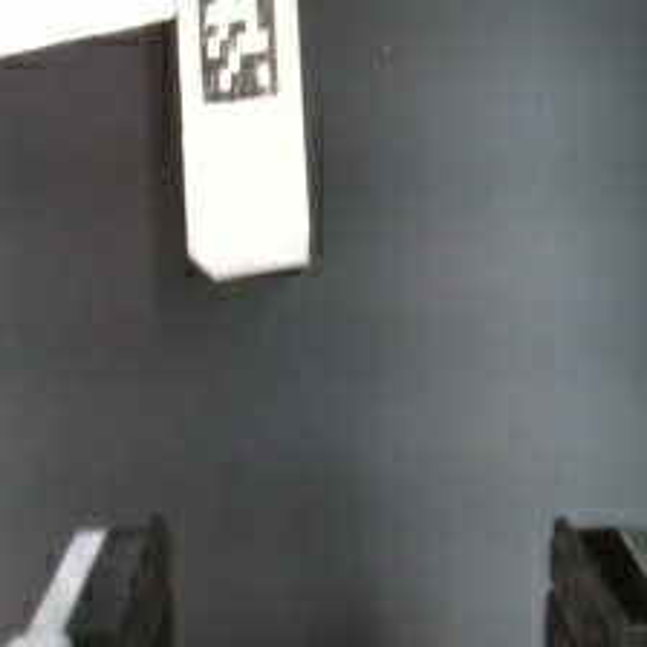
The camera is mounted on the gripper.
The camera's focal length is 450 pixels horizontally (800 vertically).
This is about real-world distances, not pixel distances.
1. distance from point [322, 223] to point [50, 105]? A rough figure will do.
The distance is about 9cm.
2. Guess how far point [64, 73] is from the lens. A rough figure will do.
Approximately 15cm.
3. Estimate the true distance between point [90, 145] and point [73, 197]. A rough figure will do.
1cm
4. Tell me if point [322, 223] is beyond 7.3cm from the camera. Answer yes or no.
yes
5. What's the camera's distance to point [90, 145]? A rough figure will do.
Its depth is about 14cm.
